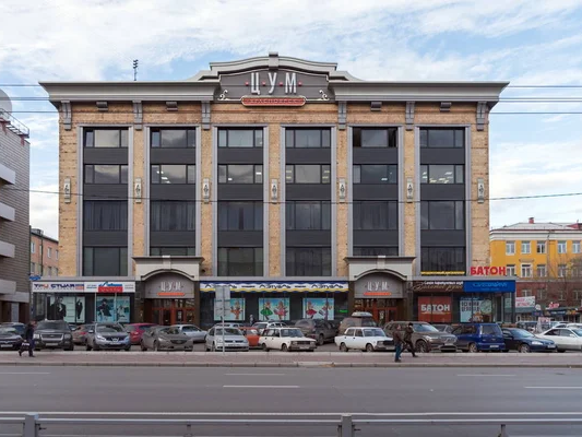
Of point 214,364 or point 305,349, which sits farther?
point 305,349

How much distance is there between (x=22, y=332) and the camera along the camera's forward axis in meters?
39.5

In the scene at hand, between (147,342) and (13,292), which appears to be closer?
(147,342)

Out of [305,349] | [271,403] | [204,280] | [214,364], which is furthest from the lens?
[204,280]

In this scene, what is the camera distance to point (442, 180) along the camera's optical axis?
5401 cm

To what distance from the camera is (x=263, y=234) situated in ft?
175

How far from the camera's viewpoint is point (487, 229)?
53500 mm

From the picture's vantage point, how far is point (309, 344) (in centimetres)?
3511

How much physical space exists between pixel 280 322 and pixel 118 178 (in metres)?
16.9

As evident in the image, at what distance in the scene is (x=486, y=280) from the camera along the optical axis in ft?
171

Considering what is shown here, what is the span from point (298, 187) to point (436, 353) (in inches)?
878

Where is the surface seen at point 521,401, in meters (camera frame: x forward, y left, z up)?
(15.81, -4.92, -3.90)

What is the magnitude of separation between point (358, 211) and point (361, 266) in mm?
4166

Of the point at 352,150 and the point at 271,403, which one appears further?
the point at 352,150

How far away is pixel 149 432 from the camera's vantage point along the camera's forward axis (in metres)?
11.3

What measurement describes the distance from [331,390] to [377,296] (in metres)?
35.7

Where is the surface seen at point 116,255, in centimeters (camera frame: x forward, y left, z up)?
(5292, 1260, -264)

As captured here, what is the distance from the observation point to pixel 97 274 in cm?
5283

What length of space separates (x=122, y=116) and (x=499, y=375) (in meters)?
37.9

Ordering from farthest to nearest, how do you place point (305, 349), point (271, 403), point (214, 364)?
point (305, 349) → point (214, 364) → point (271, 403)

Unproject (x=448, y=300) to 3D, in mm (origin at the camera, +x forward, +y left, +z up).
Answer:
(52950, -11259, -5905)

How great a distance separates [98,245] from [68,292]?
395cm

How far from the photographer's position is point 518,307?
7710cm
